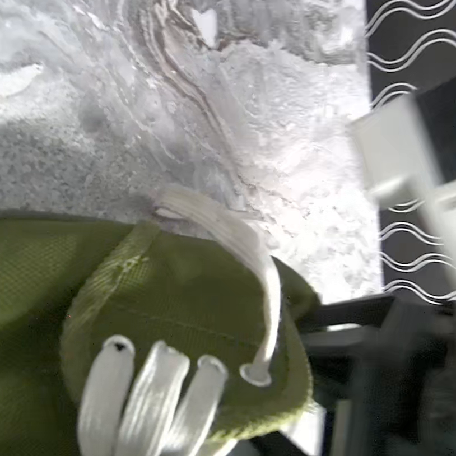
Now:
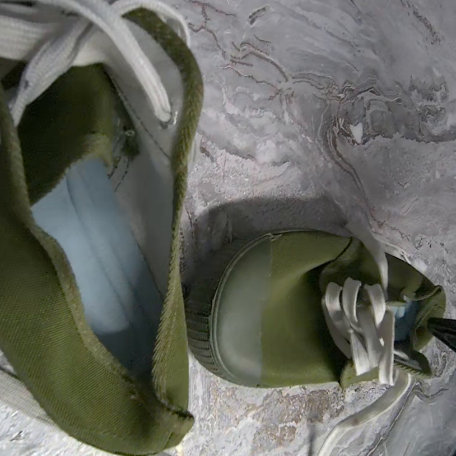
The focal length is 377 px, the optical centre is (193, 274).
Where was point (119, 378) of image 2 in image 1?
out of view
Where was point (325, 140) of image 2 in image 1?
[138, 29]
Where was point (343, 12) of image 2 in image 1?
out of view
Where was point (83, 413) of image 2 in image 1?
out of view
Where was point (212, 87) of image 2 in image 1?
out of view
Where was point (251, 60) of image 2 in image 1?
out of view
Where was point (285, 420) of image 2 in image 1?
out of view
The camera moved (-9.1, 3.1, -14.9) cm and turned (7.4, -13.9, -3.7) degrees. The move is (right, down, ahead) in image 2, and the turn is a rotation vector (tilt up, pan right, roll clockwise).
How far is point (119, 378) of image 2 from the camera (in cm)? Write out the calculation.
Same point in image 1: out of view, so can't triangulate
Estimated depth ≈ 16.8 cm
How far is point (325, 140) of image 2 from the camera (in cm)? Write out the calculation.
Same point in image 1: (138, 29)
Lens distortion: small, but non-square pixels can throw off triangulation
Estimated depth ≈ 32.4 cm
